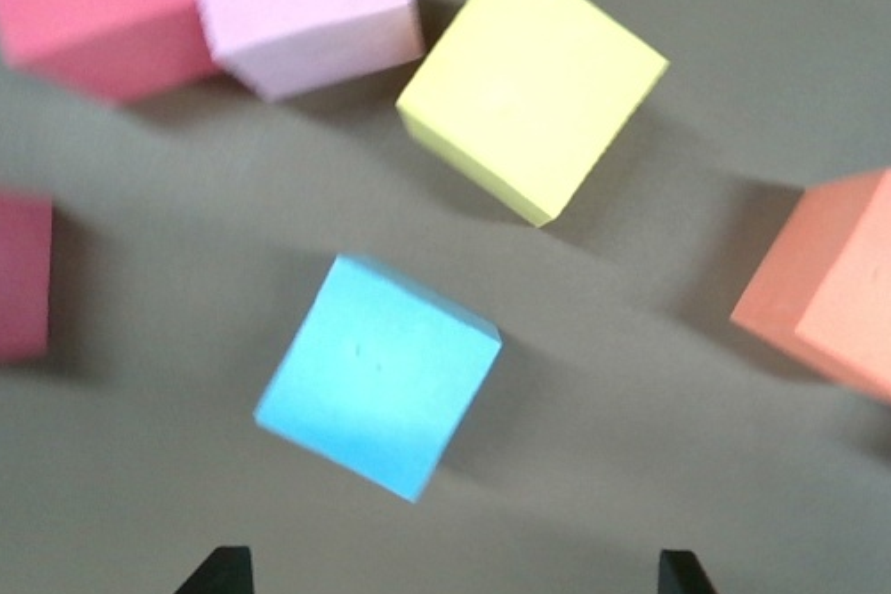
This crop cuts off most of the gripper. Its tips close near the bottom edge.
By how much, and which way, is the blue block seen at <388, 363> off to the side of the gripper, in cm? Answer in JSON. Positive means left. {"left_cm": 2.5}
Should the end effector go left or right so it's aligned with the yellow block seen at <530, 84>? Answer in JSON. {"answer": "right"}
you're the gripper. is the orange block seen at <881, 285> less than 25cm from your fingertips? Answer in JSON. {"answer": true}
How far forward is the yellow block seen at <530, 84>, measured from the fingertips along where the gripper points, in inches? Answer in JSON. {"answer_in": 2.4}
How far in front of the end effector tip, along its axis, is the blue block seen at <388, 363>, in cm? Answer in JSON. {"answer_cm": 6.2}
